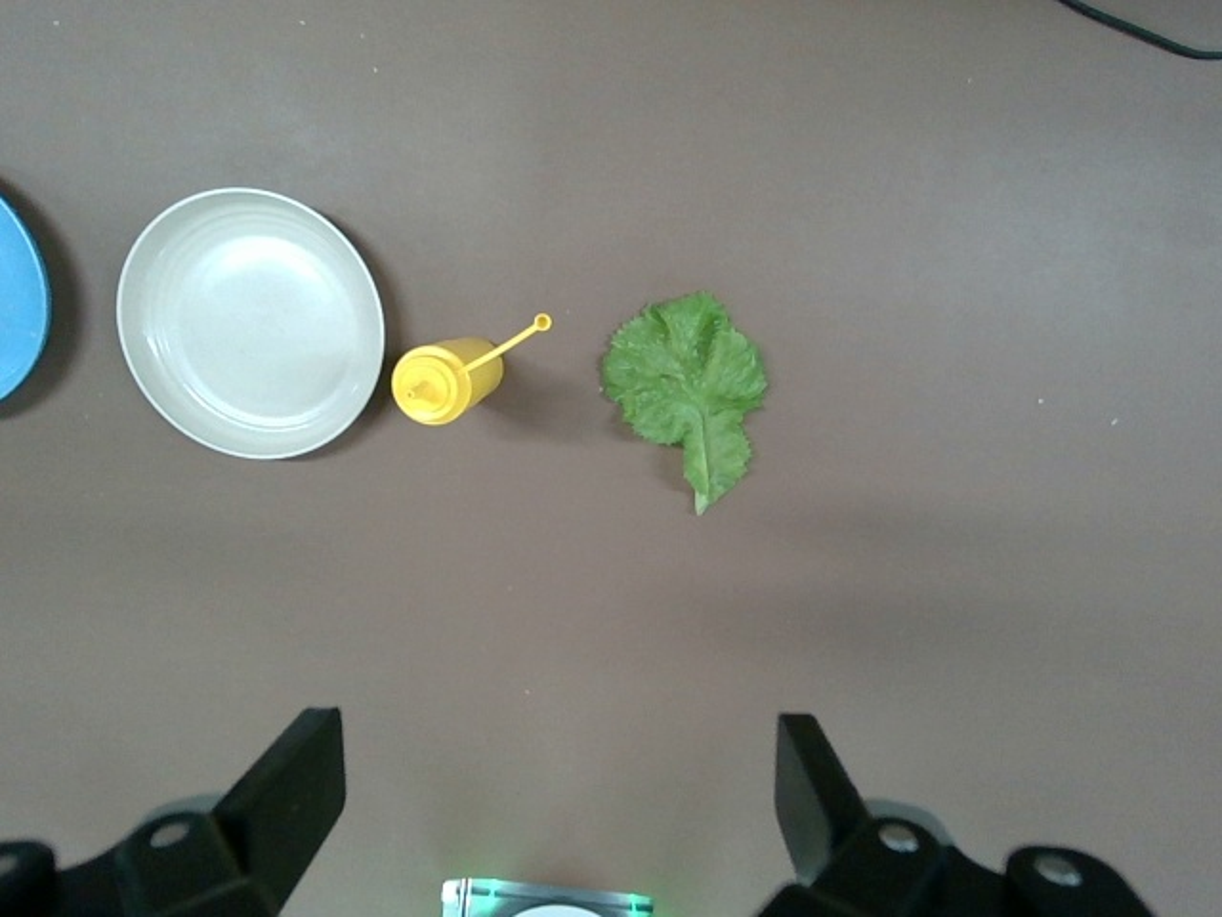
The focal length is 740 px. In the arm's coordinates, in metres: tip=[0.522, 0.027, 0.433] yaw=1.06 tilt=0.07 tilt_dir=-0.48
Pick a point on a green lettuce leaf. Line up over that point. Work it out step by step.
Green lettuce leaf: at (684, 377)
Spot straight below the gripper: (595, 434)
Gap right in the picture ~ 0.069 m
Gap up in the picture ~ 0.046 m
Picture right, in the arm's axes = (cos(yaw), sin(yaw)) = (cos(1.06), sin(1.06)) = (0.489, 0.872)
Picture up, in the arm's axes = (-sin(yaw), cos(yaw)) = (-0.872, 0.489)
Move = gap right * picture right + gap up * picture up = 0.069 * (0.489, 0.872) + 0.046 * (-0.872, 0.489) = (-0.006, 0.083) m
Goal = tip + move = (0.522, 0.027) + (-0.006, 0.083) = (0.516, 0.110) m
Distance to move = sqrt((-0.006)**2 + 0.083**2) = 0.083 m
Lined up before moving (within 0.02 m)? 0.083 >= 0.02, so no
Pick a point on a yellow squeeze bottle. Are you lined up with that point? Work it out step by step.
Yellow squeeze bottle: at (440, 381)
Spot straight below the gripper: (595, 434)
Gap right in the picture ~ -0.087 m
Gap up in the picture ~ 0.057 m
Picture right, in the arm's axes = (cos(yaw), sin(yaw)) = (cos(1.06), sin(1.06)) = (0.489, 0.872)
Picture up, in the arm's axes = (-sin(yaw), cos(yaw)) = (-0.872, 0.489)
Move = gap right * picture right + gap up * picture up = -0.087 * (0.489, 0.872) + 0.057 * (-0.872, 0.489) = (-0.092, -0.048) m
Goal = tip + move = (0.522, 0.027) + (-0.092, -0.048) = (0.430, -0.021) m
Distance to move = sqrt((-0.092)**2 + (-0.048)**2) = 0.104 m
Lined up (within 0.02 m)? 0.104 >= 0.02, so no
